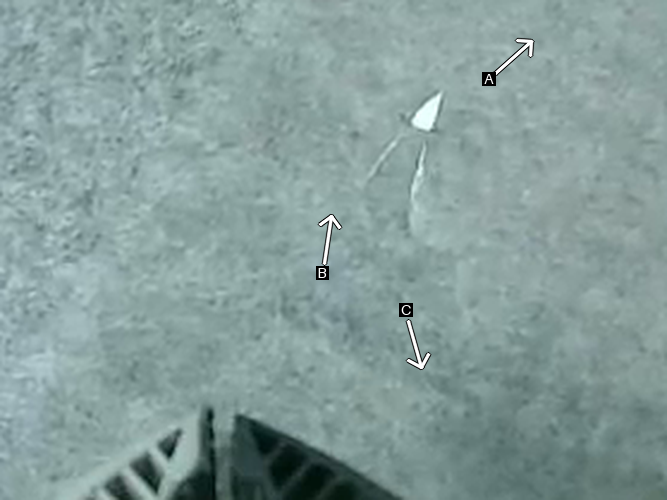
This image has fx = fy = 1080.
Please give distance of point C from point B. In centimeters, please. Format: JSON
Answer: {"answer_cm": 3}
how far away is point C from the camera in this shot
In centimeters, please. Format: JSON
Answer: {"answer_cm": 18}
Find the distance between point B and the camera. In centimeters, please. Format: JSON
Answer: {"answer_cm": 19}
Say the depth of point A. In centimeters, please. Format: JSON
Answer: {"answer_cm": 20}
